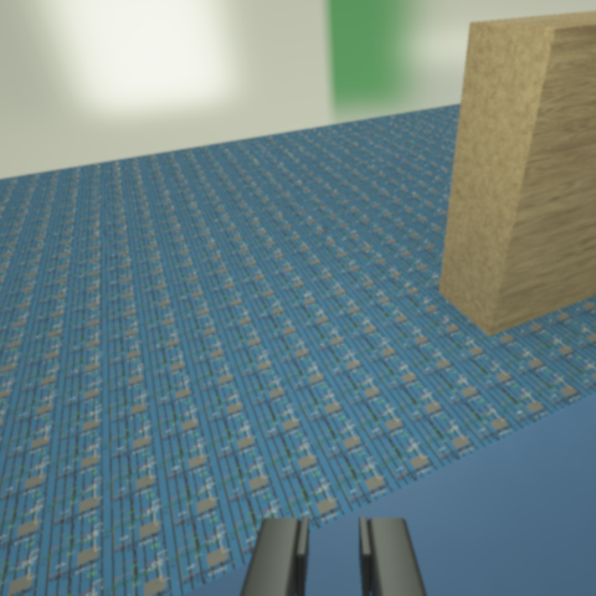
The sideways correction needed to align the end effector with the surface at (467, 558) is 11.9 cm right.
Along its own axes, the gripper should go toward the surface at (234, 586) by 8.9 cm left and 20.7 cm down.
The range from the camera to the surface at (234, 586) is 37.4 cm.
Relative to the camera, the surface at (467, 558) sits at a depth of 38.5 cm.
